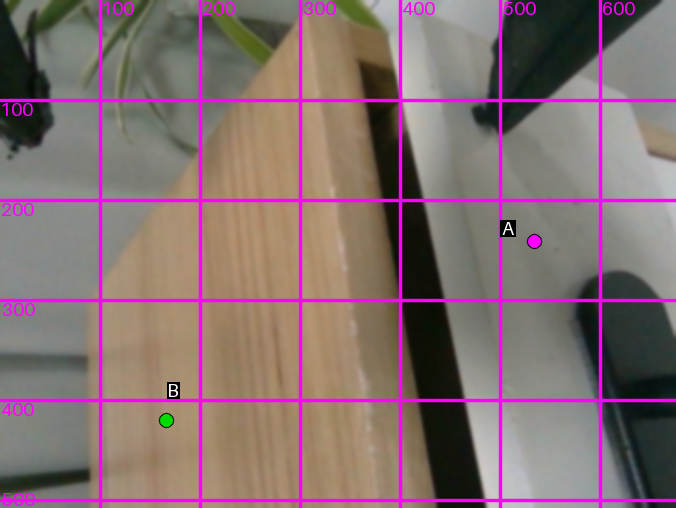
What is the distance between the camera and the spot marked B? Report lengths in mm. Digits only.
174

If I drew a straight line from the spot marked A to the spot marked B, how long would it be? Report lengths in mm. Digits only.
131

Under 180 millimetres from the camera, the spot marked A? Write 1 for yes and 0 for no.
1

